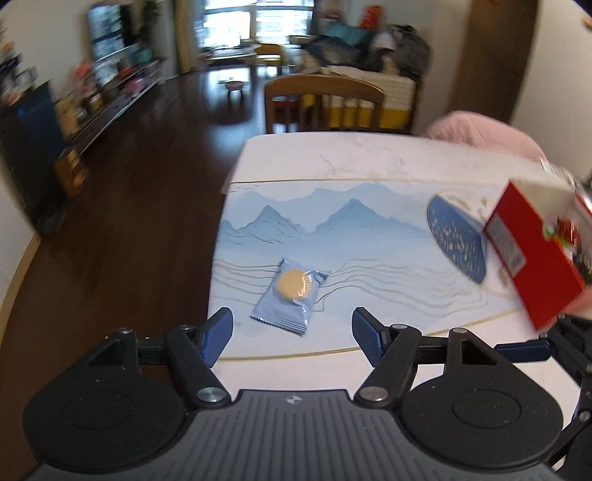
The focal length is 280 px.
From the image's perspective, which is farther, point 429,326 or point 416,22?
point 416,22

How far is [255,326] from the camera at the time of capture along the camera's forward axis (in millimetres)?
282

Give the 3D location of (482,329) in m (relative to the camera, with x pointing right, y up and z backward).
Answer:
(0.237, -0.103, -0.279)

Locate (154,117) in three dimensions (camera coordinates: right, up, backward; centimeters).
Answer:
(-147.2, 137.1, -244.5)

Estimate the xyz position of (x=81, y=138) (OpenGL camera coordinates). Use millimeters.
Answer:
(-1743, 891, -1653)

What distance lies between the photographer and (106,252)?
4.113 ft

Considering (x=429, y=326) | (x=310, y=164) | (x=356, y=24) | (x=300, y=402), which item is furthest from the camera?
(x=356, y=24)

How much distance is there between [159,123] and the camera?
7.697ft

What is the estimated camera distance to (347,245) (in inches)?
14.31

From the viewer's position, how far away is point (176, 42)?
3.191m

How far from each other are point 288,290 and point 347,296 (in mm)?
70

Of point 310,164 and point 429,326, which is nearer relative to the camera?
point 429,326

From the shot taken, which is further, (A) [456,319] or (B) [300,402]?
(A) [456,319]

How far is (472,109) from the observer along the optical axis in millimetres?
1911

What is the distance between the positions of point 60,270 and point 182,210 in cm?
83.2

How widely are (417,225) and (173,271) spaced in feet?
3.678

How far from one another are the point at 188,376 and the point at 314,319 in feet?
0.770

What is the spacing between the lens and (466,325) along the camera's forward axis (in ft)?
0.933

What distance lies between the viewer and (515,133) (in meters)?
0.700

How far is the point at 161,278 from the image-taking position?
3.867 ft

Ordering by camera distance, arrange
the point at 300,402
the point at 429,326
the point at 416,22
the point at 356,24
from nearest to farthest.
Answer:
the point at 300,402 < the point at 429,326 < the point at 416,22 < the point at 356,24

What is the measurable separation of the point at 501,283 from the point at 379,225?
21.3 cm

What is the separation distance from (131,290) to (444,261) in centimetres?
124.9
